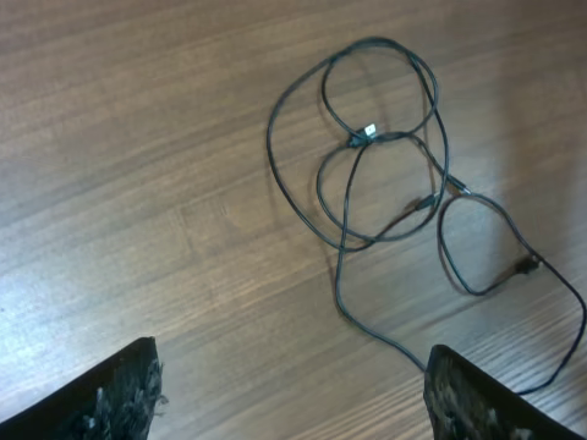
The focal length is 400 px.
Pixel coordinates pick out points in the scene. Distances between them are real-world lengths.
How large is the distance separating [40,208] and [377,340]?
31.6cm

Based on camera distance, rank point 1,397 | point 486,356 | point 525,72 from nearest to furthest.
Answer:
1. point 1,397
2. point 486,356
3. point 525,72

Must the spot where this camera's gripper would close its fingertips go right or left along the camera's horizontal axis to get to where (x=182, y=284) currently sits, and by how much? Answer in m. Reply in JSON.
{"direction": "left", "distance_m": 0.095}

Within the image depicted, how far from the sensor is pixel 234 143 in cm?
37.1

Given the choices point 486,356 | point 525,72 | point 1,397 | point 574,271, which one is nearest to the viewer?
point 1,397

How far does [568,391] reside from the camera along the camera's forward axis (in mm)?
399

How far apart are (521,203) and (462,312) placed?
5.41 inches

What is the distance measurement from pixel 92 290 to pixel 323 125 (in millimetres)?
256

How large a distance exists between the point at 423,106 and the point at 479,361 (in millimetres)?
264

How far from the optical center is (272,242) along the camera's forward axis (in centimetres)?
36.3

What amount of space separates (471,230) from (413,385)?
0.165 m

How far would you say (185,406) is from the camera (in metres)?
0.329

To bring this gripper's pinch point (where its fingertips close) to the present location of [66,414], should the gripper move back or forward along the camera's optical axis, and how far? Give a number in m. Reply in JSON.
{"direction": "back", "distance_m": 0.036}

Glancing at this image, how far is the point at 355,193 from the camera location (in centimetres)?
38.6

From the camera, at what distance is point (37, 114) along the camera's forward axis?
34.2 centimetres

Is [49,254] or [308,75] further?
[308,75]

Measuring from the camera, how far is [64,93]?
0.348 meters

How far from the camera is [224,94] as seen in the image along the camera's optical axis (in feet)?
1.234

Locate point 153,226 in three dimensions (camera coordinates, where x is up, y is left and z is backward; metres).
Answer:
(-0.006, 0.122, -0.346)

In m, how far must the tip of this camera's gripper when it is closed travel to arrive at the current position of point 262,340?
0.265

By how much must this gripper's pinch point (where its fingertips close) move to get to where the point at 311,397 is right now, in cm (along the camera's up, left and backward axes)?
(-12.3, -1.6, -25.4)

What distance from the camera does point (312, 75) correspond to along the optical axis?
1.301 feet

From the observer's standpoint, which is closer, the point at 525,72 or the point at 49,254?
the point at 49,254

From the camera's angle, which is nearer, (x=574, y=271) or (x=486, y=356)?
(x=486, y=356)

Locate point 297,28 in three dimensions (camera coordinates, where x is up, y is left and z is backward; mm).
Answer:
(194, -4, -401)

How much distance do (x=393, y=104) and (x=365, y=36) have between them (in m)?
0.079

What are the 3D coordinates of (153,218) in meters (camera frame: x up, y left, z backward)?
(0.002, 0.122, -0.347)
